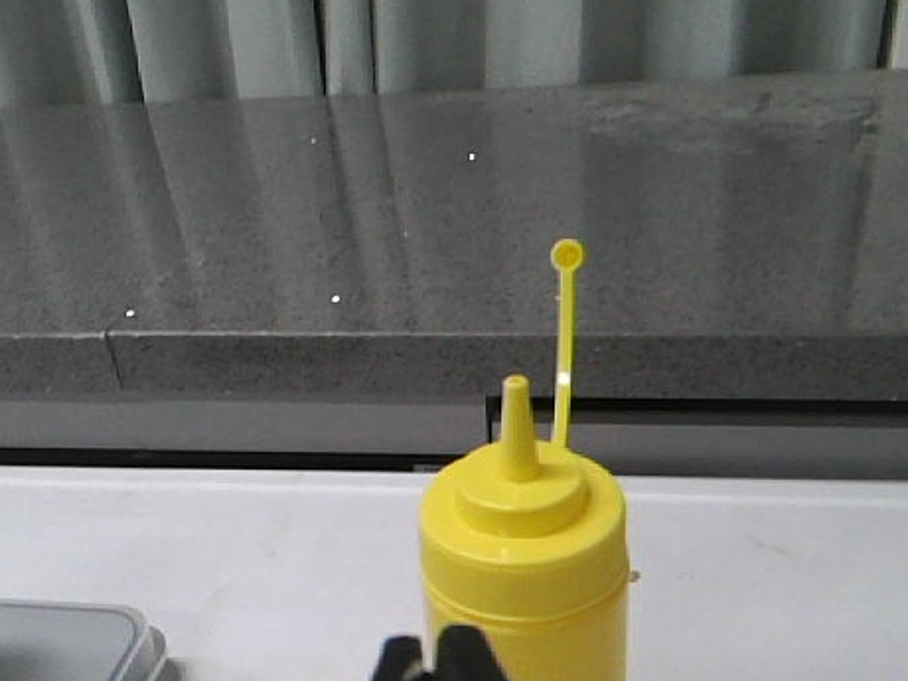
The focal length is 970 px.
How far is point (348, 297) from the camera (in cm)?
60.3
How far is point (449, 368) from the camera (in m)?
0.559
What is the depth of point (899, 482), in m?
0.555
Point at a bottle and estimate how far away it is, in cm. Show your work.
Pixel: (524, 520)
Opposite edges: (425, 595), (626, 595)
Size in the image = 626 - 425 = 201 px
Physical size ≈ 5.8 cm
Depth = focal length · physical size / size in the image = 970 · 5.8 / 201 = 28.0 cm
